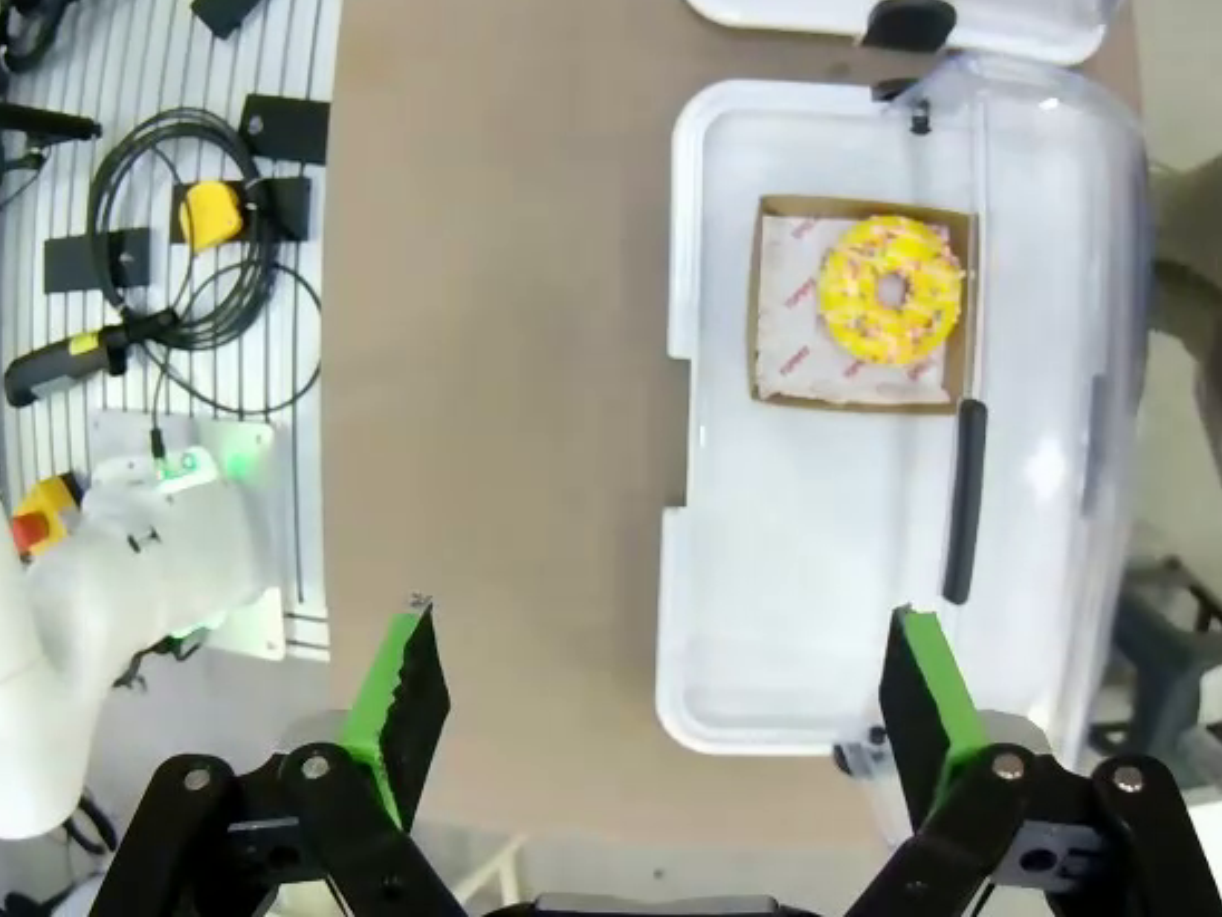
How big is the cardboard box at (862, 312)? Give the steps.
True size: about 13.3 cm
Edge pixels: (857, 408), (868, 201)
Size in pixels = sqrt((868 - 857)^2 + (408 - 201)^2) = 207 px
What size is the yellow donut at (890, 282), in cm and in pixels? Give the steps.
True size: about 9.3 cm
Edge pixels: (890, 217), (890, 364)
Size in pixels = 364 - 217 = 147 px
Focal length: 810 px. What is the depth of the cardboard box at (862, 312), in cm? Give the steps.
Depth = focal length * true size / size in pixels = 810 * 13.3 / 207 = 52.0 cm
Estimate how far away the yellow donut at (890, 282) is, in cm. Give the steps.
Depth = focal length * true size / size in pixels = 810 * 9.3 / 147 = 51.2 cm
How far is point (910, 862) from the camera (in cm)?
7.4
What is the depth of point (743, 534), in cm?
54.0
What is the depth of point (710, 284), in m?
0.517
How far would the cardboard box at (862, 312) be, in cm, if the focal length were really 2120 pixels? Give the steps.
Depth = focal length * true size / size in pixels = 2120 * 13.3 / 207 = 136.2 cm
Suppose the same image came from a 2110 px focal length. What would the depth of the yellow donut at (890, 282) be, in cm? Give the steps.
Depth = focal length * true size / size in pixels = 2110 * 9.3 / 147 = 133.5 cm
